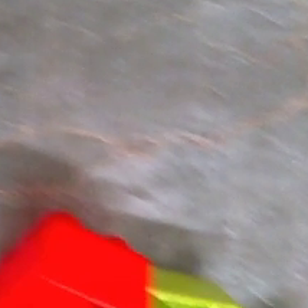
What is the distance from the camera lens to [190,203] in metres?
0.177

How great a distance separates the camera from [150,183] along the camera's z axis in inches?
6.70

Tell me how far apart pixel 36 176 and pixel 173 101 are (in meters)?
0.045

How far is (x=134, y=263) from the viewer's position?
147 millimetres

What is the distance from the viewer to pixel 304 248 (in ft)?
0.643

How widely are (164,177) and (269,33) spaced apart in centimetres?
5.1

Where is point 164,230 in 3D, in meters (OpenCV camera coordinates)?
(0.003, 0.023, 0.176)

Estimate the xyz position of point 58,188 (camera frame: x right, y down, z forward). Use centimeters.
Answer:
(-2.7, 1.0, 16.0)

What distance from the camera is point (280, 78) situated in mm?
178

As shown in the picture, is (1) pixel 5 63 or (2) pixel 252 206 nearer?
(1) pixel 5 63

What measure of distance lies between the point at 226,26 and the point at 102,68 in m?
0.038

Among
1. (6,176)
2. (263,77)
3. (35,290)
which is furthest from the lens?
(263,77)

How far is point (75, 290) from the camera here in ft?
0.427

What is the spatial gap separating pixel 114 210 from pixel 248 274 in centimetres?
5.1

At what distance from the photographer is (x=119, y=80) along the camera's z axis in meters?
0.159

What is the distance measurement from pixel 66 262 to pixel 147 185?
1.74 inches

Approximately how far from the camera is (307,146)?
18.7 centimetres

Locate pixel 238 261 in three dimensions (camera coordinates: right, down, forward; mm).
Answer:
(25, 34, 188)

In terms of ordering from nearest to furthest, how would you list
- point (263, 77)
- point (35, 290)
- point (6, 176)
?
1. point (35, 290)
2. point (6, 176)
3. point (263, 77)

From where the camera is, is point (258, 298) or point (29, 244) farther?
point (258, 298)

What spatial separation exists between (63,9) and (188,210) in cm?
7.1

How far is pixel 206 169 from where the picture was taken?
176mm

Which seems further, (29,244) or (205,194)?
(205,194)
